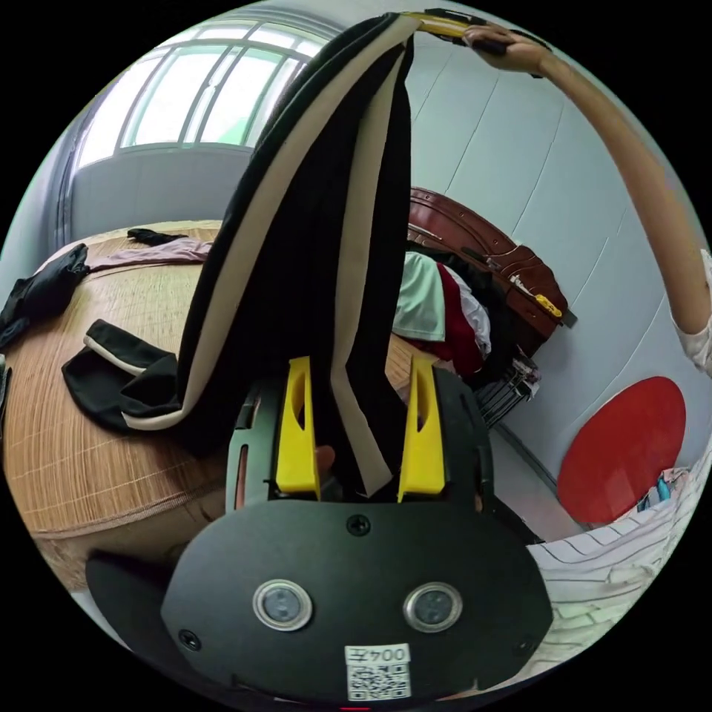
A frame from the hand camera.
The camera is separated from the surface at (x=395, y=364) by 0.562 m.
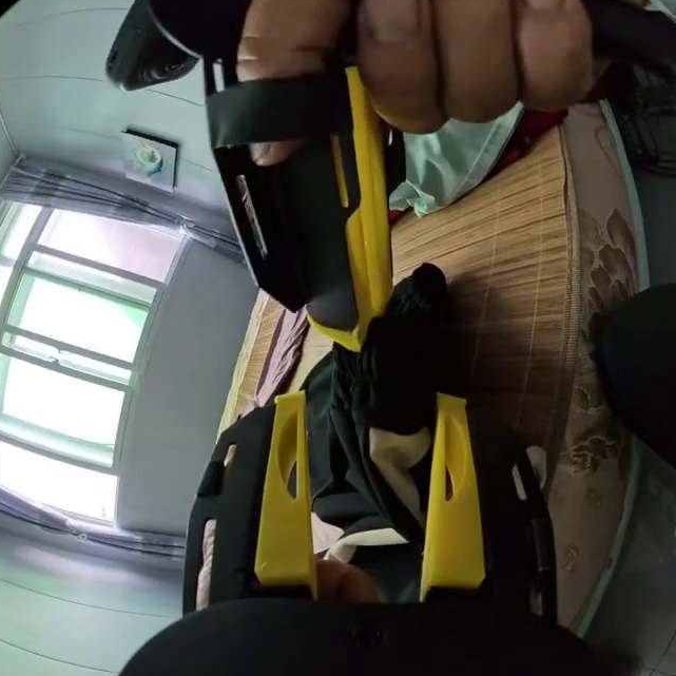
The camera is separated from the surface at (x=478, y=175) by 0.428 m.
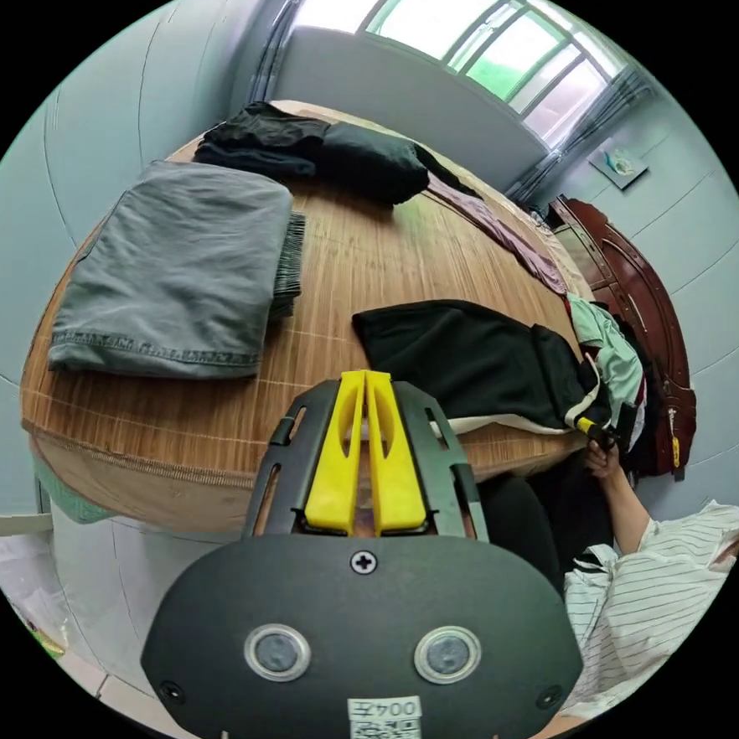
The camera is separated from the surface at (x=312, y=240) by 0.387 m.
